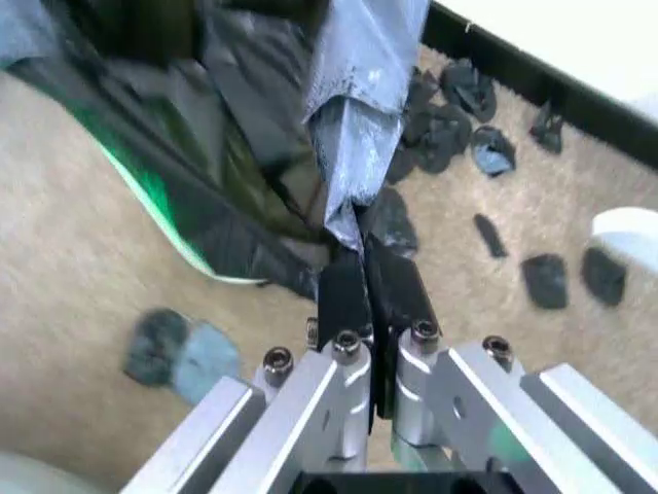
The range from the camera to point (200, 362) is 0.342 meters.
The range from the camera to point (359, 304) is 0.102 meters.
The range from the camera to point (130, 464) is 0.309 meters.
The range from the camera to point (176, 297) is 0.361 meters.
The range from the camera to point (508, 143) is 0.488 meters.
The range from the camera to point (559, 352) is 0.409 meters.
